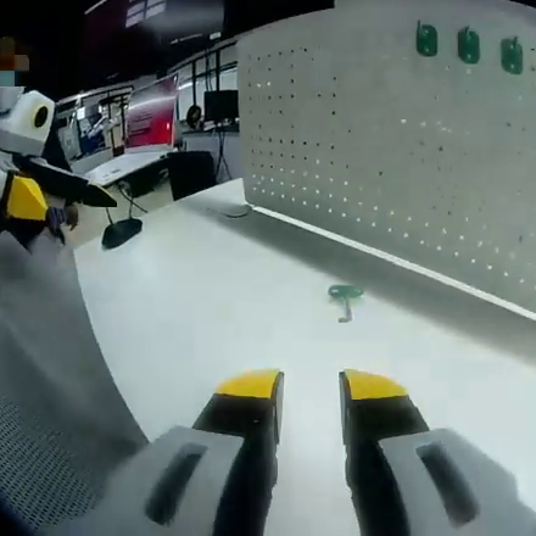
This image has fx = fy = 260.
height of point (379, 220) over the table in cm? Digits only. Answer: 5.8
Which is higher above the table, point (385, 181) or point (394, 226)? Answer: point (385, 181)
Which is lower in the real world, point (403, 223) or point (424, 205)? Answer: point (403, 223)
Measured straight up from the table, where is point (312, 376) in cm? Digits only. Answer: 0.0
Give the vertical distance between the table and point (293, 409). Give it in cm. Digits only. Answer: 0.0
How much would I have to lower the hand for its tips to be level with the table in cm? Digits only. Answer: 9.9
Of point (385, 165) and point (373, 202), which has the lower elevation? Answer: point (373, 202)
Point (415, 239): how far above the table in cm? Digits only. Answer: 4.9
